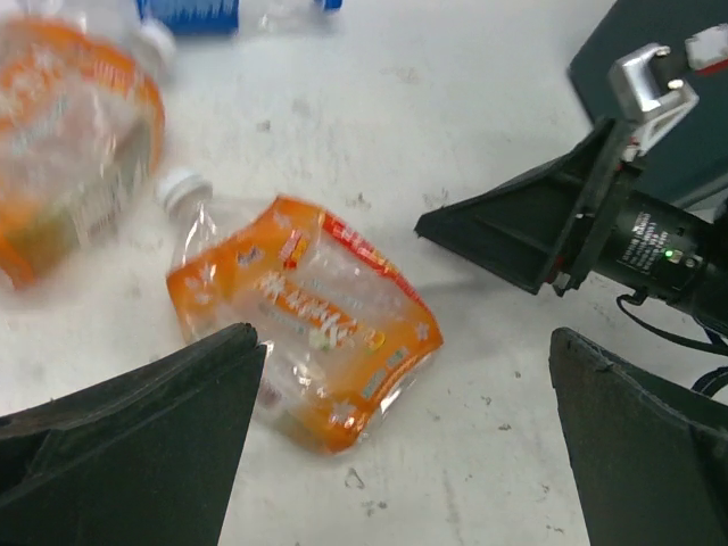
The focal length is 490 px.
If you faced the camera, which of your ears, right or left, would be farther from the white cap near <182, 181>? Format: JSON
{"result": "left"}
If you faced the camera, which of your ears, left or right, would be farther from the white cap near <182, 181>? Format: JSON
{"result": "left"}
